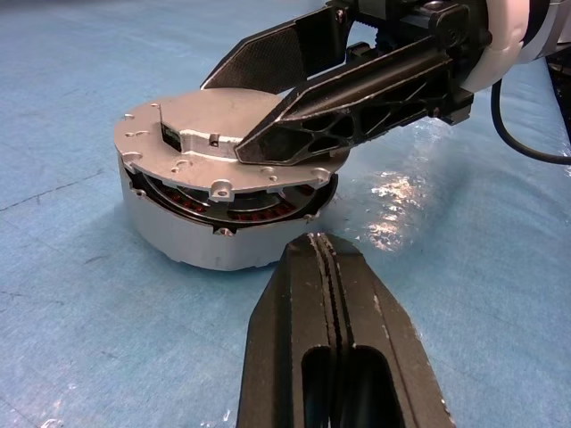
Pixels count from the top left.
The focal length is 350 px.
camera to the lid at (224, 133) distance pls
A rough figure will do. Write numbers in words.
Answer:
one hundred twenty millimetres
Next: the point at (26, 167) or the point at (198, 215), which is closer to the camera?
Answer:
the point at (198, 215)
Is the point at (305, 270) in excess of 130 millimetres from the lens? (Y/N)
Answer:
N
